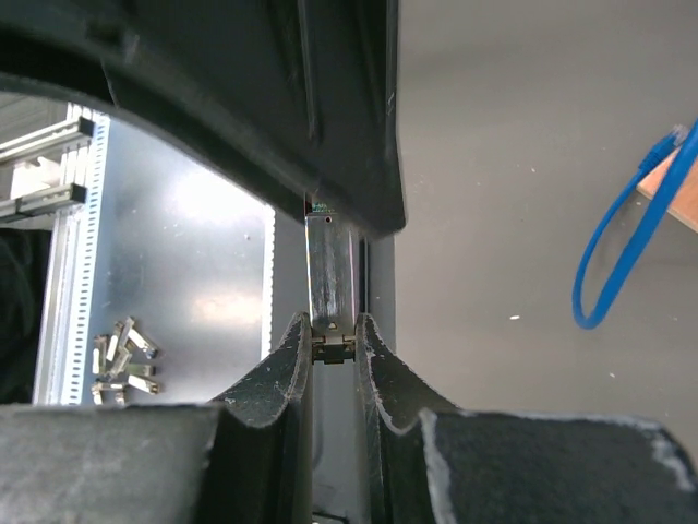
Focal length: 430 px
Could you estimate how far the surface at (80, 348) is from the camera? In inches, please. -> roughly 26.9 in
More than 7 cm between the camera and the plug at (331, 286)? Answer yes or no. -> yes
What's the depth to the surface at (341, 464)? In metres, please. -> roughly 0.450 m
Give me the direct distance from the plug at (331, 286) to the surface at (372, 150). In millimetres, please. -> roughly 41 mm
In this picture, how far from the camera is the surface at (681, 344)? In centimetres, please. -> roughly 33.6 cm
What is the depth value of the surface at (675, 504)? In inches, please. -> roughly 1.2 in
